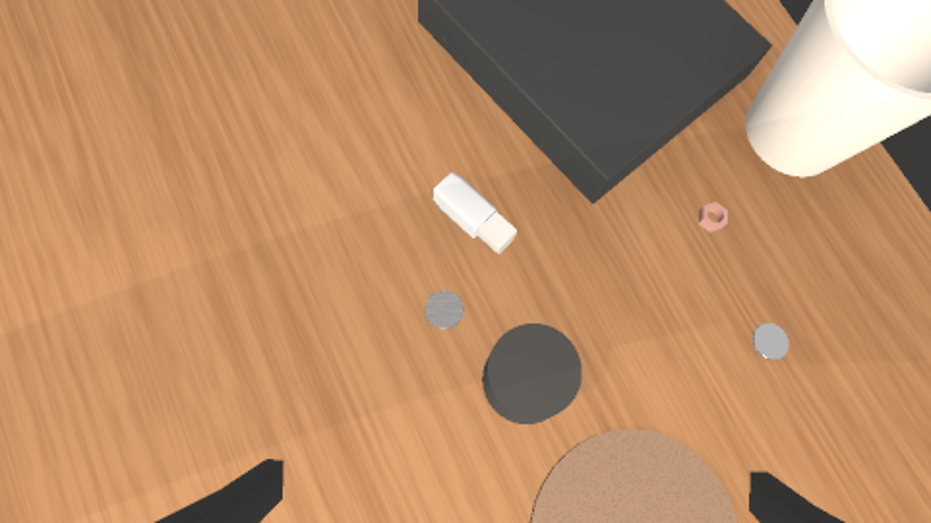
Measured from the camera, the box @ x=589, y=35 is 32.9cm away.
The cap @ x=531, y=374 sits 12.4cm from the gripper's fingertips.
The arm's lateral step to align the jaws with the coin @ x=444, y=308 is 3.4cm left.
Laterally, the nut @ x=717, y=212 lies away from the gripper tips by 10.3cm right.
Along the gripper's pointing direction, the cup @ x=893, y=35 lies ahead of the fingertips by 17.6cm.
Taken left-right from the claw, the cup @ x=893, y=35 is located 18.4cm right.
